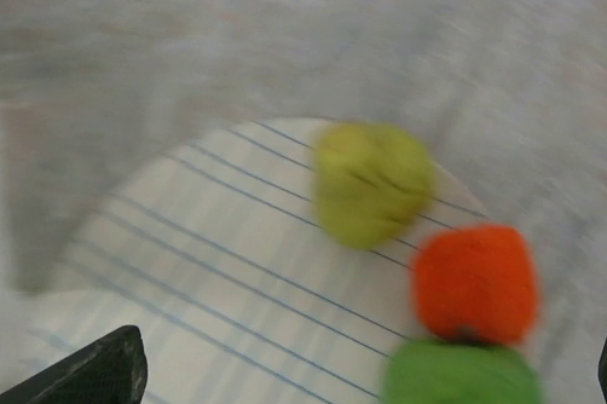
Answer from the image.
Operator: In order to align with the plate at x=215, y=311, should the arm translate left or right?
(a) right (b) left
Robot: b
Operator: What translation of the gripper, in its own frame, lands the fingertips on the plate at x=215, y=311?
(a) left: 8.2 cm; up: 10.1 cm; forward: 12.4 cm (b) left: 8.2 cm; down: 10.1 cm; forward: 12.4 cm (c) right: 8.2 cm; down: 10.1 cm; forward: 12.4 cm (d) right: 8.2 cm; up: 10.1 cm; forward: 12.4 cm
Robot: b
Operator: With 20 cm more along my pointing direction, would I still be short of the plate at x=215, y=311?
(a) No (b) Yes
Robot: a
